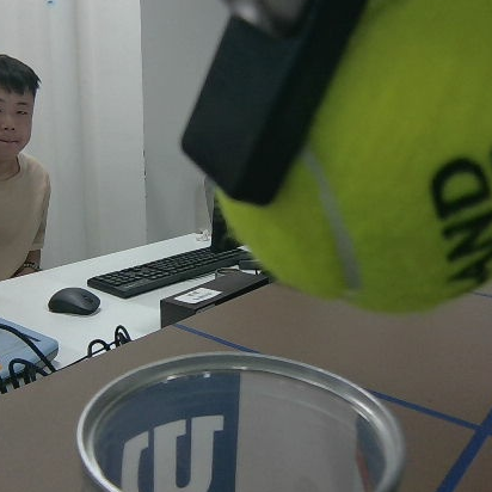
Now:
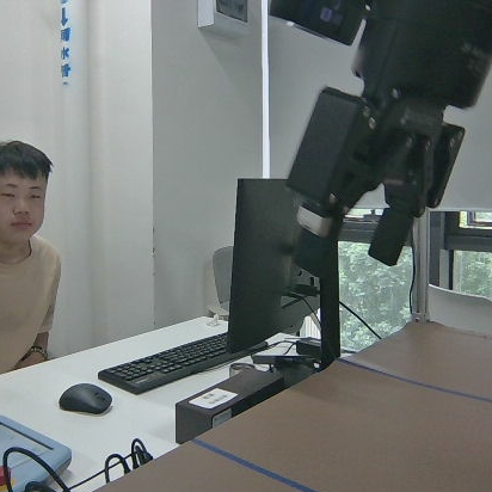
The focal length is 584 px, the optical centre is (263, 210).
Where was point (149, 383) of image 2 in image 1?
[138, 289]
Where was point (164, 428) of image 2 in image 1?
[150, 325]
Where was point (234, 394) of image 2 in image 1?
[218, 292]
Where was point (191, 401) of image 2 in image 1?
[176, 298]
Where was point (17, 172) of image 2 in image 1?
[3, 86]
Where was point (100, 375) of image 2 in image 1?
[90, 282]
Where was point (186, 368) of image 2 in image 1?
[174, 275]
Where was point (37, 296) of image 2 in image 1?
[27, 212]
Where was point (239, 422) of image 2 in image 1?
[218, 309]
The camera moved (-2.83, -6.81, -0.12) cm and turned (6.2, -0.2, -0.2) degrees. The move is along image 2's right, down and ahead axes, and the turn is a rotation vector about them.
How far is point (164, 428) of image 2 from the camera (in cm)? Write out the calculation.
Match in image 1: (150, 325)
Lens distortion: small
With the camera's turn undone = (150, 325) rotated by (-6.2, 0.2, 0.2) degrees = (148, 392)
Parallax in y = 392 - 428 = -36 px
Pixels from centre = 392 - 210 = 182 px
Depth = (focal length * move down - pixels from centre * move ahead) / parallax = (584 * (-6.81) - 182 * (-0.12)) / (-36) = (-3977.04 - (-21.84)) / (-36) = -3955.2 / (-36) = 109.9 cm
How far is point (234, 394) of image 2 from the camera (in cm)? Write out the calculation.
Match in image 1: (218, 292)
Lens distortion: small
With the camera's turn undone = (218, 292) rotated by (-6.2, 0.2, 0.2) degrees = (219, 358)
Parallax in y = 358 - 394 = -36 px
Pixels from centre = 358 - 210 = 148 px
Depth = (focal length * move down - pixels from centre * move ahead) / parallax = (584 * (-6.81) - 148 * (-0.12)) / (-36) = (-3977.04 - (-17.76)) / (-36) = -3959.28 / (-36) = 110.0 cm
